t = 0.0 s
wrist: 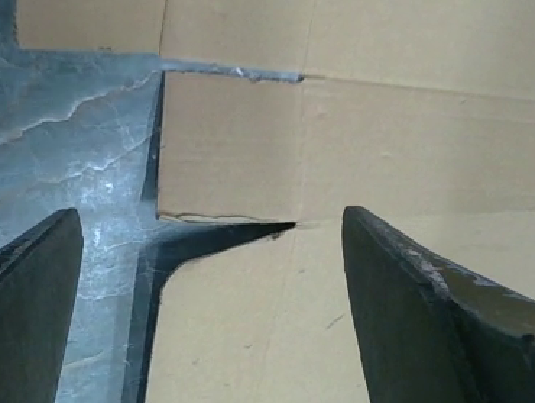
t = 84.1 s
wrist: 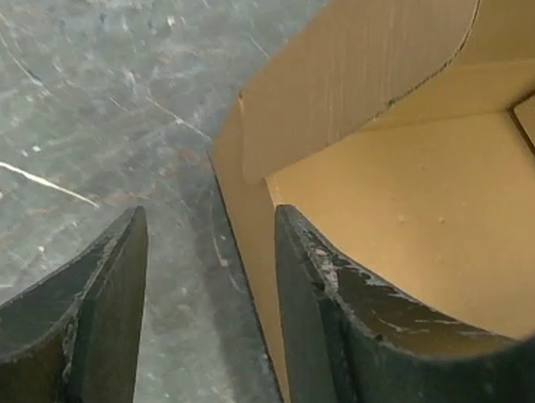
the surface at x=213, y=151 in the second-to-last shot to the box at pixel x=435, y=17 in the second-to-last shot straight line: 11.8 cm
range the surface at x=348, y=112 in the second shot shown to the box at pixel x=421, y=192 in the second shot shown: 21.5 cm
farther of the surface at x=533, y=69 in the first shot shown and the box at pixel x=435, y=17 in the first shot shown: the surface at x=533, y=69 in the first shot shown
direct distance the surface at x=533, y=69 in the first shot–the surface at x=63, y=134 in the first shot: 23.6 cm
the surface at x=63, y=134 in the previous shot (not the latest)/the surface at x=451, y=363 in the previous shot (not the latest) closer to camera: the surface at x=451, y=363 in the previous shot (not the latest)
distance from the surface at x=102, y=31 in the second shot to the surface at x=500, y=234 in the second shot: 29.9 cm
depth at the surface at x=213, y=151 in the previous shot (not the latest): 21.0 cm
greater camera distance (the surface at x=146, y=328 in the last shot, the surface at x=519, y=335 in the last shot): the surface at x=519, y=335 in the last shot
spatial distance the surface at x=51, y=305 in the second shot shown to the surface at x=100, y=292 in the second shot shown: 0.8 cm
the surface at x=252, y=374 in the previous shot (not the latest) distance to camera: 25.9 cm
